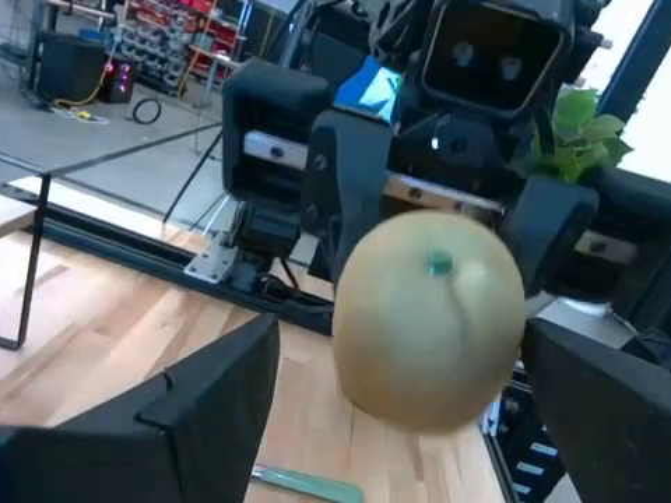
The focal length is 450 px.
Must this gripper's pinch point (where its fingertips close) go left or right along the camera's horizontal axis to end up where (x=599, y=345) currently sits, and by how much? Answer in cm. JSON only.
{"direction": "right", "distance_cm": 3.5}

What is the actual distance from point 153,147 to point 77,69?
0.823 metres

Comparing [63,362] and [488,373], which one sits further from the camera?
[63,362]

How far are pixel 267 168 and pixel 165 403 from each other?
156 millimetres

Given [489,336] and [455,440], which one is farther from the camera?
[455,440]

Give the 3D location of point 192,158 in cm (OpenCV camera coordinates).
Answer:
(-122.5, -79.9, 396.5)

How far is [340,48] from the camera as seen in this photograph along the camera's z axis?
51.5 centimetres

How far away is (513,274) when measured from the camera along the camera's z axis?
10.3 centimetres

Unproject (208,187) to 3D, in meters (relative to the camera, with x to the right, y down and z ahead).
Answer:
(-0.957, -0.484, 3.507)

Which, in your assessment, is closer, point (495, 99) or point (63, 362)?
point (495, 99)

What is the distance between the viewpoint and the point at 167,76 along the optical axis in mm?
4456

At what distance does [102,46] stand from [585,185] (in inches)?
179.52

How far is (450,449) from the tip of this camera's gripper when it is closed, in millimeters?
482

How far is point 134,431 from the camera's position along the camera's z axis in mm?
58

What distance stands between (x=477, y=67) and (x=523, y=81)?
1.9cm

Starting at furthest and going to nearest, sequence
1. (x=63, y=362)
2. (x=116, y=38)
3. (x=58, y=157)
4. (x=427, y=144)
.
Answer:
(x=116, y=38) > (x=58, y=157) > (x=63, y=362) > (x=427, y=144)

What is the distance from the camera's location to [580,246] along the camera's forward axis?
0.188 metres

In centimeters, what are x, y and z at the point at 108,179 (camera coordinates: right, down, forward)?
(-143.0, -45.4, 293.0)

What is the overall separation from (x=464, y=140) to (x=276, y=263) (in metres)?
0.547

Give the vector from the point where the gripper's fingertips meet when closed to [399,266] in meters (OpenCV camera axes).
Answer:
(-0.002, -0.017, -0.008)

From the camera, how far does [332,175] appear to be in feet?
0.585

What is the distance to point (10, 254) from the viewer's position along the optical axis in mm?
568

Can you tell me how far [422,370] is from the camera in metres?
0.097

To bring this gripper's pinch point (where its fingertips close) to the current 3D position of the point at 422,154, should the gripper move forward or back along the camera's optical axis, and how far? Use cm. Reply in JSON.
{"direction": "forward", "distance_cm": 7.9}

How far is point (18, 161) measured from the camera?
105.46 inches

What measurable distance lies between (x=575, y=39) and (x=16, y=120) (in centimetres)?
397.1

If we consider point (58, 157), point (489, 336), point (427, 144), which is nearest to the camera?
point (489, 336)
